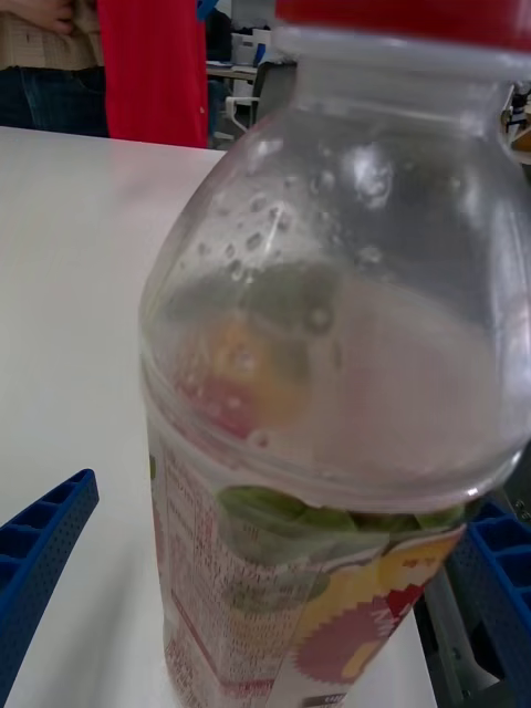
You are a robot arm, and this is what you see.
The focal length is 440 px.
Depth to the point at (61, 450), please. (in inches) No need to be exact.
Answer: 9 in
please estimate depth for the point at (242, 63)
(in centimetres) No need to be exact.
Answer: 290 cm
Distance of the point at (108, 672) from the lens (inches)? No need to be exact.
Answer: 6 in
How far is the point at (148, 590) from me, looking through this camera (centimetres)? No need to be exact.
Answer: 18 cm
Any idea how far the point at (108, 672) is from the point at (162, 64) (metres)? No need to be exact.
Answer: 1.05 m
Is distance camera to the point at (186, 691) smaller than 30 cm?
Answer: yes
